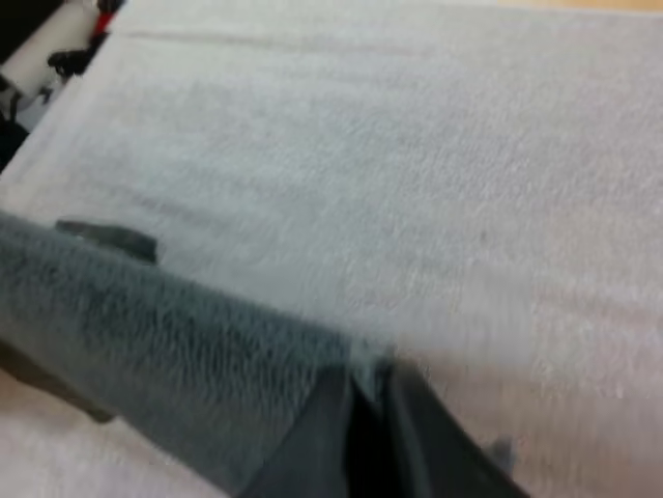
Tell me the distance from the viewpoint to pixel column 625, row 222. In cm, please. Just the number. 44.9
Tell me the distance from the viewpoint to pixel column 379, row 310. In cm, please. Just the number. 47.5
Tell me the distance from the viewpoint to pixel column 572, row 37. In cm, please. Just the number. 53.3
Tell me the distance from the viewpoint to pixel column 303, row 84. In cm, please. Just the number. 61.6
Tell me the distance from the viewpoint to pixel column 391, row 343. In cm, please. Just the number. 46.1
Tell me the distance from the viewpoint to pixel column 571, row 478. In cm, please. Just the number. 37.9
